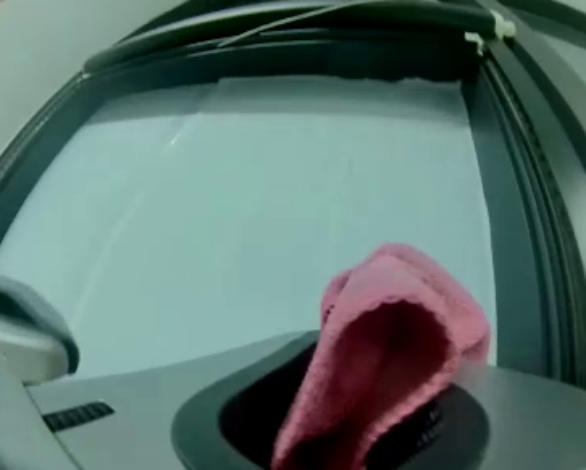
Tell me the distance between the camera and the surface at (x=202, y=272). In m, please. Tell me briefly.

About 0.22 metres.

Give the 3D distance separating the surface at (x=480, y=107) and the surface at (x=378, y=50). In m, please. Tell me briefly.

Close to 0.16 metres.

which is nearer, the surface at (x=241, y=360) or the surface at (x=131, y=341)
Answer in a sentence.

The surface at (x=241, y=360) is the nearer one.

